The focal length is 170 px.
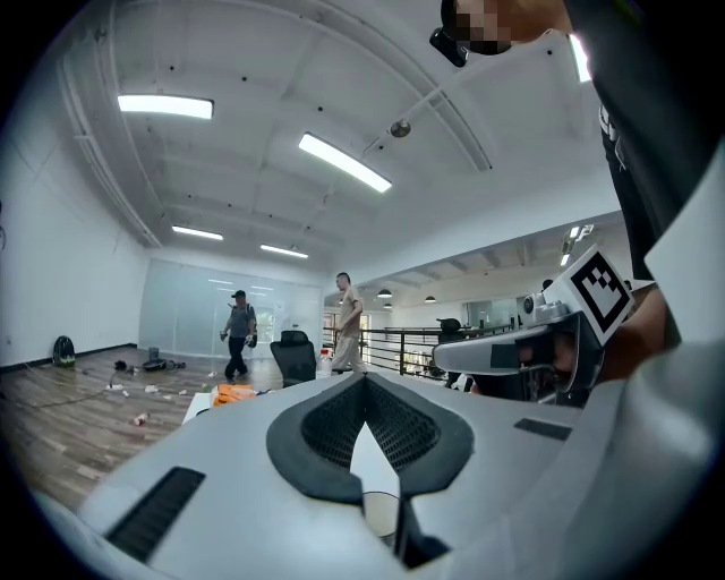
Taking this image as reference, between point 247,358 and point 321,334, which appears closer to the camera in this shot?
point 247,358

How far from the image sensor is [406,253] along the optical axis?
3.40 m

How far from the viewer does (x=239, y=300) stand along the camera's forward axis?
274.4cm

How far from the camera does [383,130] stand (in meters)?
1.95

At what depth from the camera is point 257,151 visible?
2155 mm

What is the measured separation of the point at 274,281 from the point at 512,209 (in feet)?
19.36

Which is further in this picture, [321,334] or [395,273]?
[321,334]

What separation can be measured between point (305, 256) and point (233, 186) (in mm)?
2421

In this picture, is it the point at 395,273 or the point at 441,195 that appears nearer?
the point at 441,195

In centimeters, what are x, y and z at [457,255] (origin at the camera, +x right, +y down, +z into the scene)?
(152.7, -54.2, 260.6)

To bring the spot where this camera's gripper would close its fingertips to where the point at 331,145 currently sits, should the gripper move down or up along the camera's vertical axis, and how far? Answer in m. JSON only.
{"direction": "up", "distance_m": 1.590}

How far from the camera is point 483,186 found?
2.21 meters

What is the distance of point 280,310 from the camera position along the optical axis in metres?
4.92

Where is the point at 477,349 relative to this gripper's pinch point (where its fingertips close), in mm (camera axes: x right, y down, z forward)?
(83, -4, 9)

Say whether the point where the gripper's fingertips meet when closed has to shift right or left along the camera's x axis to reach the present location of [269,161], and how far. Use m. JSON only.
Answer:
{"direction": "left", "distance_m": 1.729}

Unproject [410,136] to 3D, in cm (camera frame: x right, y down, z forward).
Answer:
(68.0, -226.1, 200.2)

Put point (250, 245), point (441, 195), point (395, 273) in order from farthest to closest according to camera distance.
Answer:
point (250, 245), point (395, 273), point (441, 195)

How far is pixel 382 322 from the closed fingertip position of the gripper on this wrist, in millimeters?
5968

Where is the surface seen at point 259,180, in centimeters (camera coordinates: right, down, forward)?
(-213.7, -219.6, 282.4)

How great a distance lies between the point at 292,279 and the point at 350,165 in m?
4.36

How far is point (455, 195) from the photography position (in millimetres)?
2585

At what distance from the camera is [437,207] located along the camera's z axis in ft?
9.40

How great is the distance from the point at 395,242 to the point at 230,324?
12.271ft

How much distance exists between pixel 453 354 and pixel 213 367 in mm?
4516

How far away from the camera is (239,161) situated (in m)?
2.27

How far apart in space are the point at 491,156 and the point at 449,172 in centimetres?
79.2

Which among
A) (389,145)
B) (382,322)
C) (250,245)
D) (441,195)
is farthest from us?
(382,322)
